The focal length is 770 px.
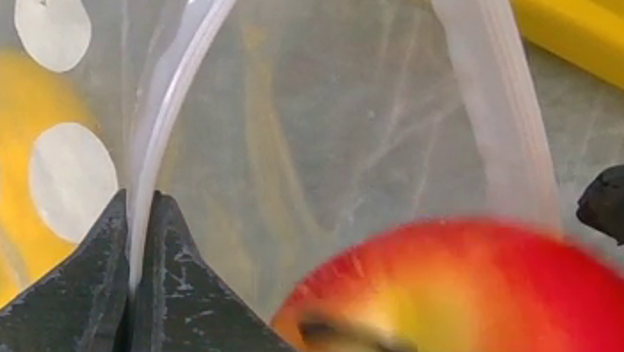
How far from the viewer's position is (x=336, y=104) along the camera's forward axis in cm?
35.1

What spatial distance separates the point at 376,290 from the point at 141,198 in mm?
41

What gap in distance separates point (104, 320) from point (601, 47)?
0.282 metres

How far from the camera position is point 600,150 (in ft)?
1.228

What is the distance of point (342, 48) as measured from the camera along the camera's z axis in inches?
13.93

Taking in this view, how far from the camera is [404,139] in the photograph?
0.355 m

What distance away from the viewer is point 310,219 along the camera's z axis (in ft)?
1.131

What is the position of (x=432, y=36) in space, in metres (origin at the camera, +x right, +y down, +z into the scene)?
(0.054, -0.065, 0.363)

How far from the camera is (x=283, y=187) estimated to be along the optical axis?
0.343 m

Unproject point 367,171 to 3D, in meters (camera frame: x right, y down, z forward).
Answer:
(0.023, -0.002, 0.351)

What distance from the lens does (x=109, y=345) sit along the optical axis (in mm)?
78

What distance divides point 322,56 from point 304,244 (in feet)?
0.279

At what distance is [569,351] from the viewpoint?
4.85 inches

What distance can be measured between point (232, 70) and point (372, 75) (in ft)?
0.211

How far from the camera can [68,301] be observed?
88mm

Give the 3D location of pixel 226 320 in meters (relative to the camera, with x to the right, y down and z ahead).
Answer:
(-0.010, 0.016, 0.085)
